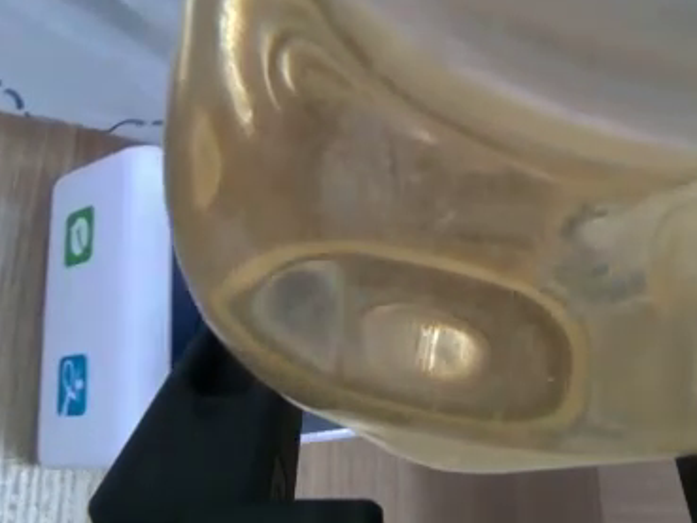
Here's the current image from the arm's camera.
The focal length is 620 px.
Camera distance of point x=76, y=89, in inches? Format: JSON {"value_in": 7.4}
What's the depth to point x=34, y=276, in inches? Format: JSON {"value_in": 8.4}
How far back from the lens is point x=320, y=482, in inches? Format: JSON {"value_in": 11.3}
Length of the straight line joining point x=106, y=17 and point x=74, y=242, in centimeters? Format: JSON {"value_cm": 6.9}
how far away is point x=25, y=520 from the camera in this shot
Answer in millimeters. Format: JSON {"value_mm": 202}
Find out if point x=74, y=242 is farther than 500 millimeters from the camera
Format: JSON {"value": false}
